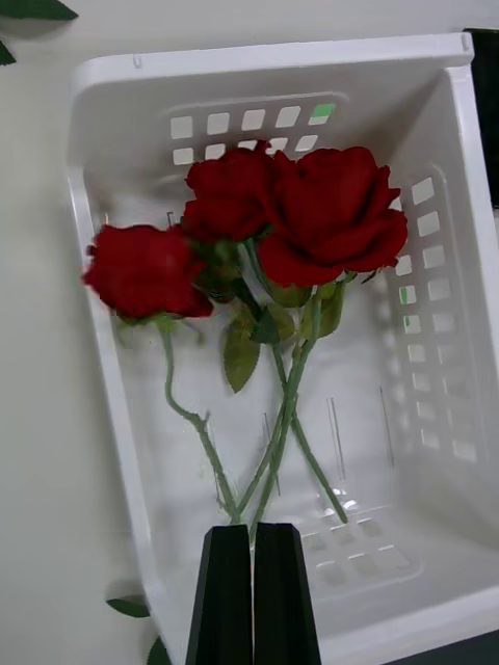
<question>Please identify which of the spot at pixel [120, 626] and the red flowers at pixel [276, 214] is nearest the camera.
(A) the spot at pixel [120, 626]
(B) the red flowers at pixel [276, 214]</question>
<answer>B</answer>
<question>The spot at pixel [466, 165] and the spot at pixel [422, 380]: which of them is farther from the lens?
(A) the spot at pixel [466, 165]
(B) the spot at pixel [422, 380]</question>
<answer>B</answer>
<question>Along the viewing direction, how far away is the spot at pixel [181, 426]?
(A) 0.503 m
(B) 0.224 m
(C) 0.149 m
(D) 0.335 m</question>
<answer>D</answer>
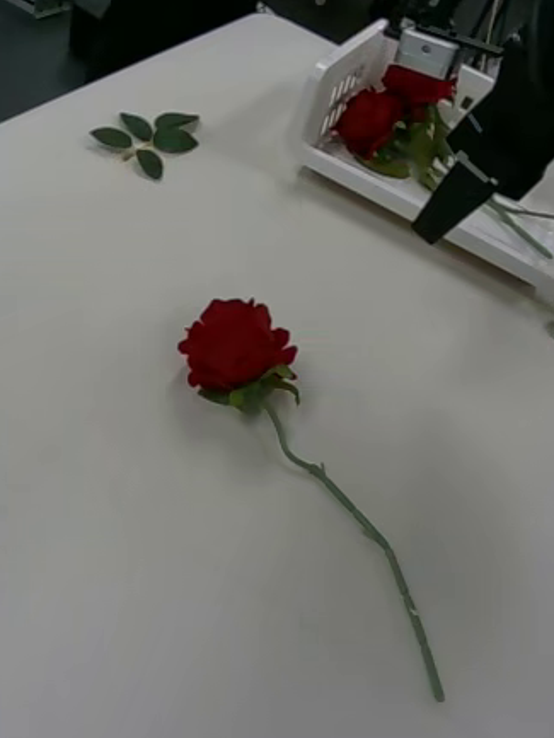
<question>Please identify which of the spot at pixel [50, 188] and the spot at pixel [164, 374] is nearest the camera.
(A) the spot at pixel [50, 188]
(B) the spot at pixel [164, 374]</question>
<answer>B</answer>
<question>The spot at pixel [249, 674] and the spot at pixel [11, 220]: which of them is farther from the lens?
(A) the spot at pixel [11, 220]
(B) the spot at pixel [249, 674]</question>
<answer>A</answer>
<question>Along the viewing direction, how far away is the spot at pixel [62, 43]?
(A) 3.361 m
(B) 2.286 m
(C) 1.554 m</question>
<answer>B</answer>
